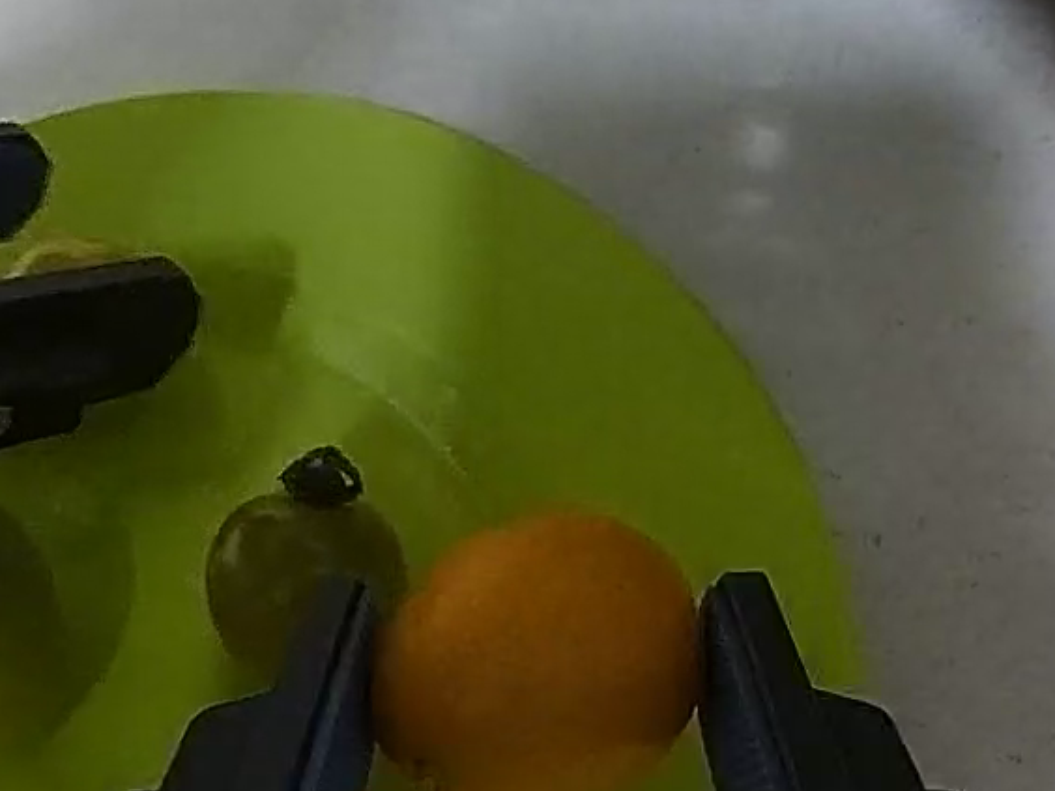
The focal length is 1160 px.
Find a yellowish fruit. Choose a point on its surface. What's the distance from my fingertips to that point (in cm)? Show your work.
Where the fingertips would meet: at (549, 609), depth ≈ 12.9 cm
Yellowish fruit: at (537, 675), depth ≈ 10.1 cm
Forward = object depth − fingertip depth = 10.1 − 12.9 = -2.8 cm
Right of the fingertips ≈ -0.1 cm
Down from the fingertips ≈ -0.2 cm
Straight-line distance = √(forward² + right² + down²) = √((-2.8)² + (-0.1)² + (-0.2)²) = 2.8 cm
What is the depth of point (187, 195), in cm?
19.4
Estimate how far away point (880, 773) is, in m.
0.08
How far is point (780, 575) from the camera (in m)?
0.14
